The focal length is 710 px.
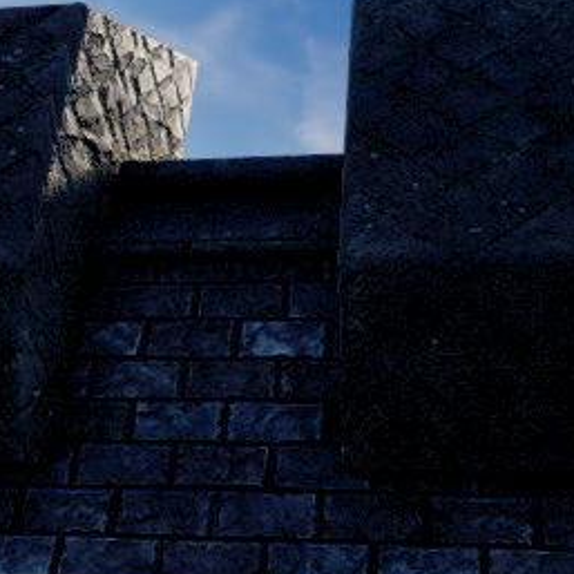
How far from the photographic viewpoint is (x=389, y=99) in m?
2.53

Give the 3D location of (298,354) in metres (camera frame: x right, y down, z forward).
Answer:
(0.06, 0.23, 2.87)

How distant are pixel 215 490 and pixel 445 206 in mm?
1310

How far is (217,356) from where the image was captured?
2946mm

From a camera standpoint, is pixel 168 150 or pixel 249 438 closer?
pixel 249 438

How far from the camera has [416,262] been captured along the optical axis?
2.35 metres

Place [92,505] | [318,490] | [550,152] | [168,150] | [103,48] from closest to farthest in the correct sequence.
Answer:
1. [550,152]
2. [318,490]
3. [92,505]
4. [103,48]
5. [168,150]

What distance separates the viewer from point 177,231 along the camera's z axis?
3065mm

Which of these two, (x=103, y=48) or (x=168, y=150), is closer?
(x=103, y=48)

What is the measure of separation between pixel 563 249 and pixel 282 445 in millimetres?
1244

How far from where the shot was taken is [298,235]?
2909 mm

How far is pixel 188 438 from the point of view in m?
2.88

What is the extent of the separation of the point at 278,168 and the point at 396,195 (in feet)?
2.80

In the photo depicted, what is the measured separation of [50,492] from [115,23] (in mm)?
1934

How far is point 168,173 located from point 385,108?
45.3 inches

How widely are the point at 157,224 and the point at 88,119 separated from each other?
53cm

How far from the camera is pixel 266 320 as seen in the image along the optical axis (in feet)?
9.64

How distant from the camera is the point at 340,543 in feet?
8.73

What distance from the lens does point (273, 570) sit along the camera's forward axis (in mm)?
2691

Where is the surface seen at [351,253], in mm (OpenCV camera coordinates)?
(221, -123, 2399)

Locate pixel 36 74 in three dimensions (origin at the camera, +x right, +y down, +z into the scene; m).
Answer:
(-1.00, -0.87, 2.90)

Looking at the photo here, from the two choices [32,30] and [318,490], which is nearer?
[318,490]

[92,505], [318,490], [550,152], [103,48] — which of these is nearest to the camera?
[550,152]
